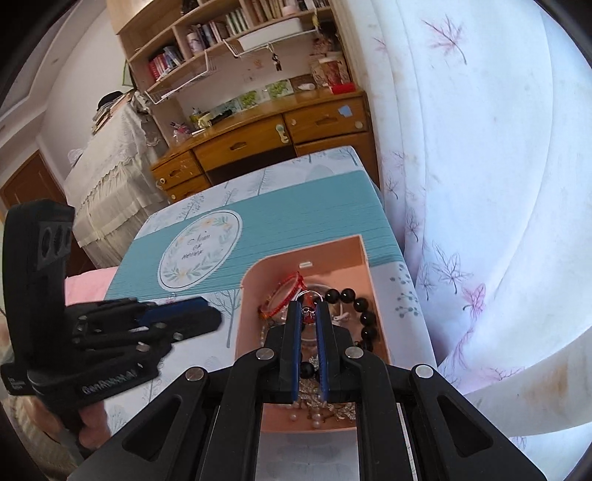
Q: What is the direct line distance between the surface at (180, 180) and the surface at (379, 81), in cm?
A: ~110.9 centimetres
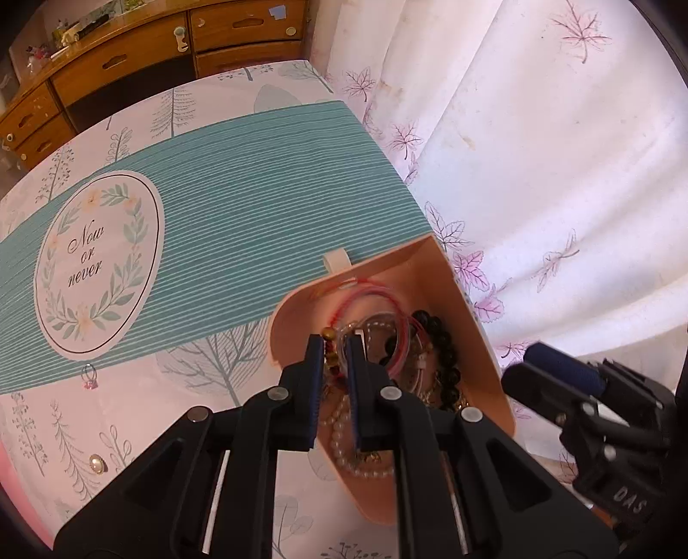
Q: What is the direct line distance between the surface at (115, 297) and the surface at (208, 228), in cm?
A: ~10.8 centimetres
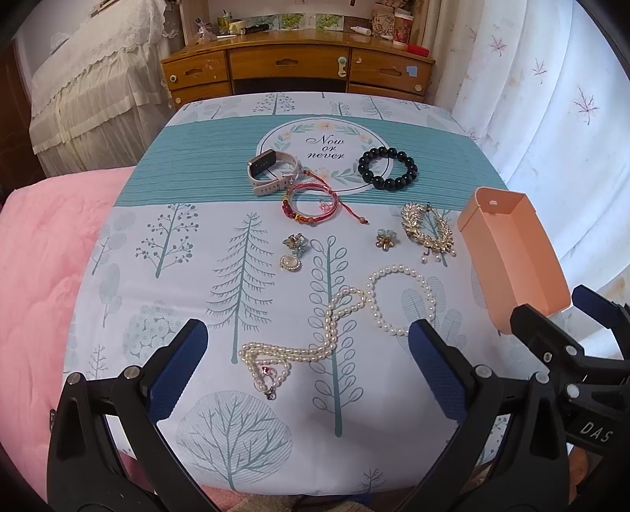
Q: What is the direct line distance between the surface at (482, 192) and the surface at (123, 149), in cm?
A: ~157.9 centimetres
